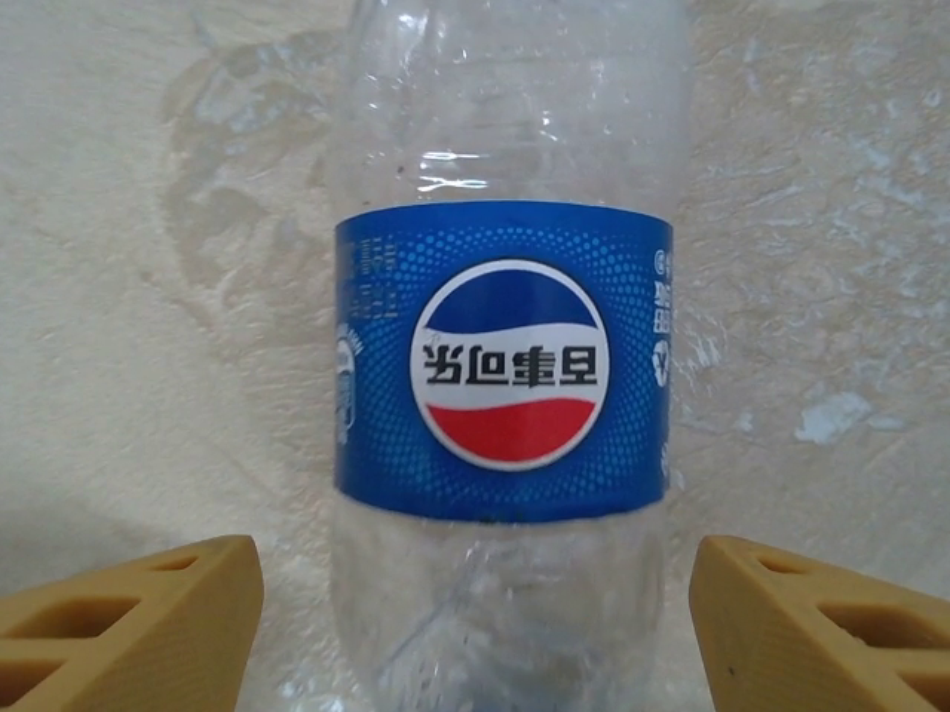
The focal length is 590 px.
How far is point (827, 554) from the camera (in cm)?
12.3
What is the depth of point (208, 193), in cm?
14.6
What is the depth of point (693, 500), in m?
0.126
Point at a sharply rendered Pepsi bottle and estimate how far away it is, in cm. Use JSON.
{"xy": [509, 155], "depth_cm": 7.6}
